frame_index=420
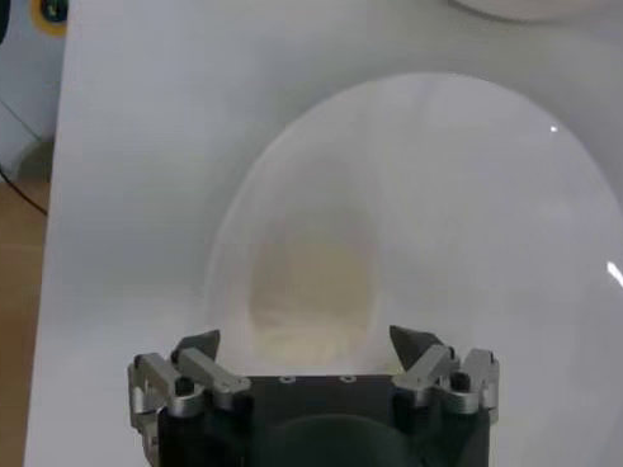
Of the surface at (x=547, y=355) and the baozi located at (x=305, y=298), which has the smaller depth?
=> Should be the baozi located at (x=305, y=298).
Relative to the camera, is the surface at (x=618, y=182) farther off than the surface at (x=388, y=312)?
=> yes
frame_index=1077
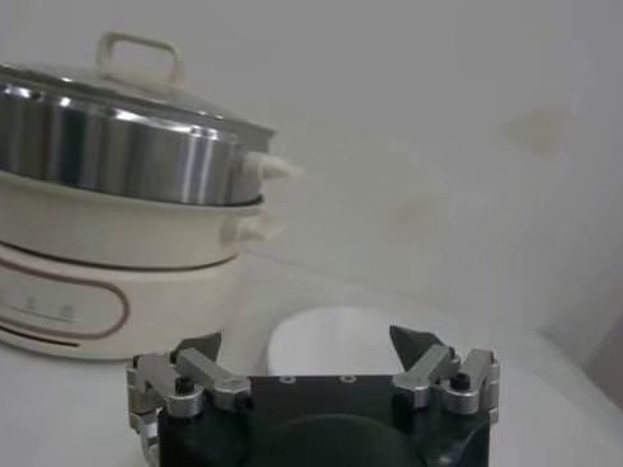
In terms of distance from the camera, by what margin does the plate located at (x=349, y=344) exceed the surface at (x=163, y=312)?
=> It's 13.0 cm farther away.
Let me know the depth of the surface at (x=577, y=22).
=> Somewhere near 64.3 cm.
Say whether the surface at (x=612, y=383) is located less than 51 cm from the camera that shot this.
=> no
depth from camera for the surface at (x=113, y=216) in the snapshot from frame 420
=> It's roughly 25.4 cm from the lens.
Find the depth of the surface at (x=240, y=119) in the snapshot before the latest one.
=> It's roughly 27.2 cm from the lens.
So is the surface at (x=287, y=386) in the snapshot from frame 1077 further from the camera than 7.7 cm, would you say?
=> yes
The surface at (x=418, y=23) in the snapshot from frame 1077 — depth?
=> That's 66.6 cm.
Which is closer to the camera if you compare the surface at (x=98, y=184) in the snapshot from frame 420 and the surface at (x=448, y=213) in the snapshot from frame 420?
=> Closer: the surface at (x=98, y=184) in the snapshot from frame 420
